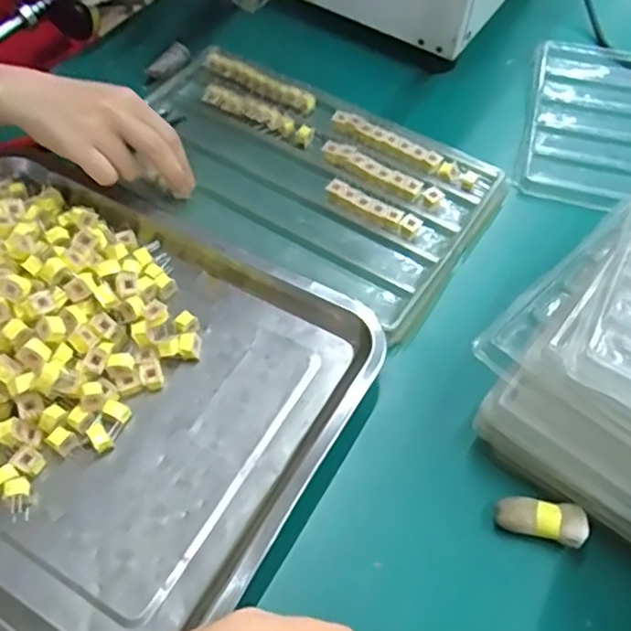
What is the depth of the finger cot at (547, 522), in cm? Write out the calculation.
Endpoints: (495, 506), (589, 530)
Physical span ≈ 5.8 cm
Apparent span = √((589 - 495)² + (530 - 506)²) = 97 px
Focal length ≈ 630 px
Depth = focal length · physical span / apparent span = 630 · 5.8 / 97 = 37.7 cm
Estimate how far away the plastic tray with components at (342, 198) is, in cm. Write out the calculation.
Endpoints: (158, 86), (459, 266)
Physical span ≈ 30.4 cm
Apparent span = √((459 - 158)² + (266 - 86)²) = 351 px
Depth = focal length · physical span / apparent span = 630 · 30.4 / 351 = 54.6 cm
